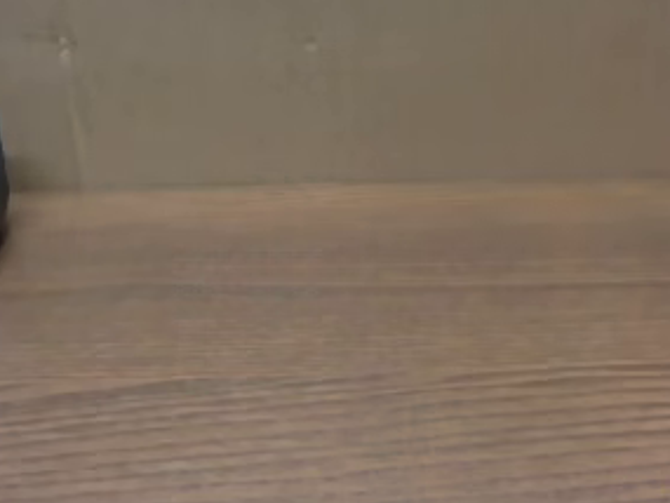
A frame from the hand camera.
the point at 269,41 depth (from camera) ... 592mm.
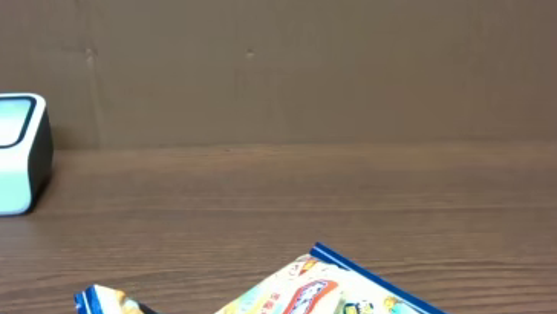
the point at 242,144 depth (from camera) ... 645mm.
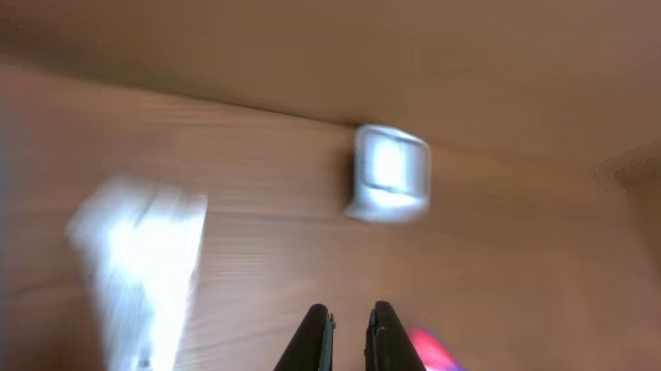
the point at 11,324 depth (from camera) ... 400mm.
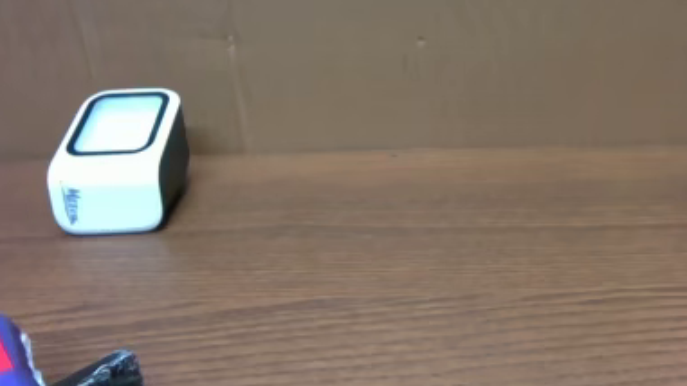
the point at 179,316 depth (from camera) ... 417mm.
